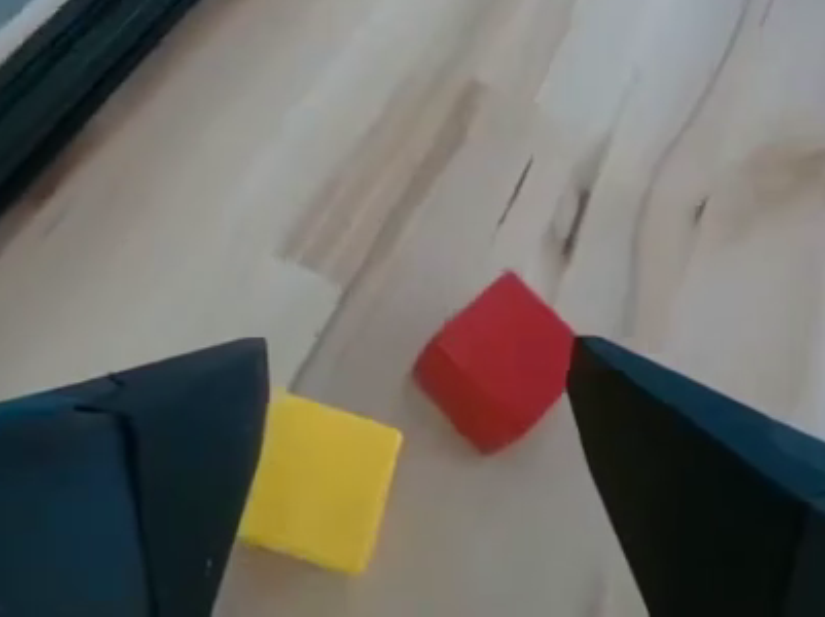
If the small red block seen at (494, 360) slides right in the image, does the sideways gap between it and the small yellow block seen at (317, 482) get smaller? no
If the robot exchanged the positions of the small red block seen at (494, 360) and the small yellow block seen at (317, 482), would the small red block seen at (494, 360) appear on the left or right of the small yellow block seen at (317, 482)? left
